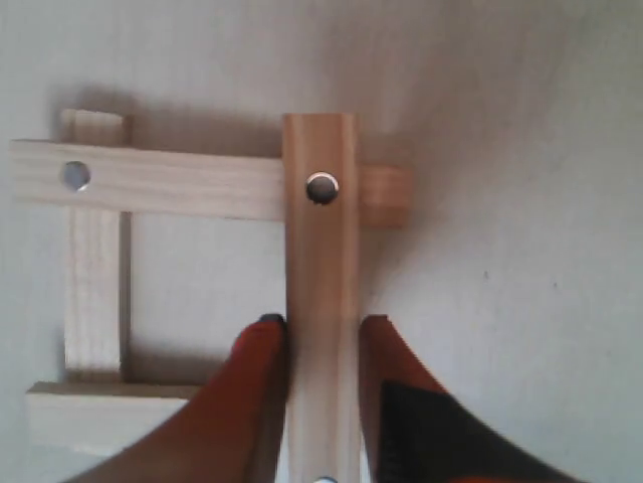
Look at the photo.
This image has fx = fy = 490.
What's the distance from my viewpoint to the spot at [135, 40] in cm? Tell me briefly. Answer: Maybe 14.2 centimetres.
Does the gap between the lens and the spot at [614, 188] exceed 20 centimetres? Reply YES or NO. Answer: NO
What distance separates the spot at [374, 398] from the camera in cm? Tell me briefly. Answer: Roughly 8.1 centimetres from the viewpoint.
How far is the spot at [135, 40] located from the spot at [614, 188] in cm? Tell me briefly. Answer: Looks like 13.8 centimetres.
